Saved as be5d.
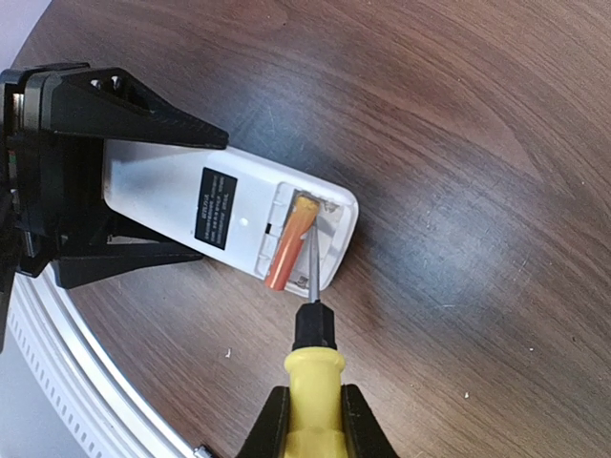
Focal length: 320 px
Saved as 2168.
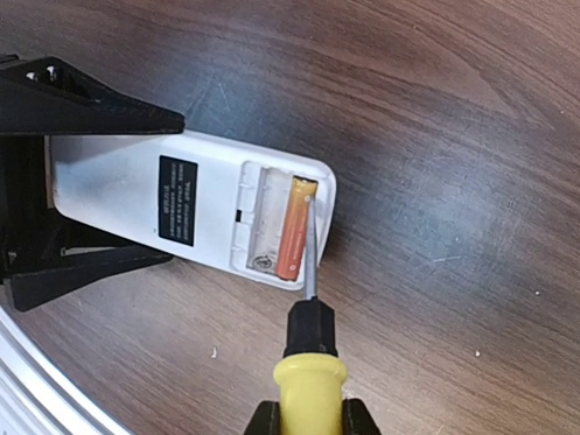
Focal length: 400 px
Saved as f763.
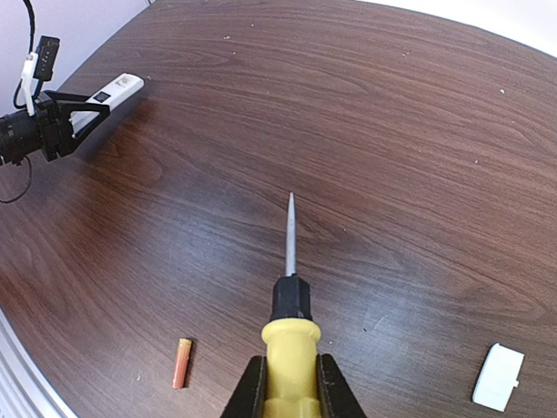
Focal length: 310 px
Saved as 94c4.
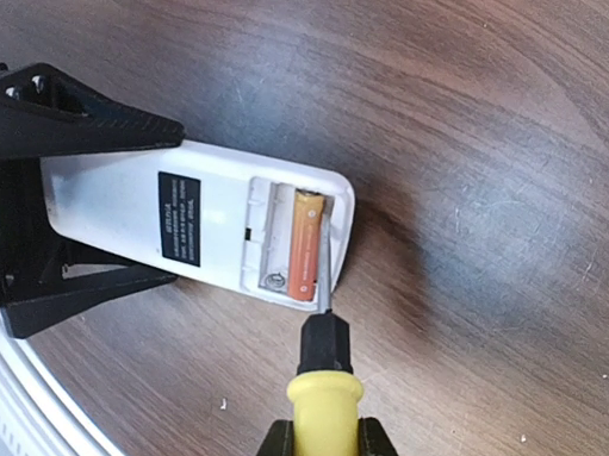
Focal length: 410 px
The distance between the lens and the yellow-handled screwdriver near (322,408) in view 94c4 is 83 mm.
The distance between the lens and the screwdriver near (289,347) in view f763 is 84 mm.
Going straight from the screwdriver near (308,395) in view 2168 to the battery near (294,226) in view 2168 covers 76 mm.
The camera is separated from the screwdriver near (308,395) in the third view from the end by 83 mm.
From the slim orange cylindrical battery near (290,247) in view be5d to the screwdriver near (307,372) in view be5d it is 62 mm.
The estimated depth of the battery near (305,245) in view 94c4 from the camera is 137 mm.
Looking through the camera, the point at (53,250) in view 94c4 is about 159 mm away.
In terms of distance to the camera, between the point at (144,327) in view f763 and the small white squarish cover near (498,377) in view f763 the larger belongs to the point at (144,327) in view f763.
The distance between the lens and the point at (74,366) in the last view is 216 mm.
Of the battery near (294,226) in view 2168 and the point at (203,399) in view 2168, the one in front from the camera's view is the battery near (294,226) in view 2168.
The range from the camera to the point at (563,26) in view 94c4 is 129 mm.
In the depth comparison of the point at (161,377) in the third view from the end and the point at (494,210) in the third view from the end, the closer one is the point at (494,210) in the third view from the end.
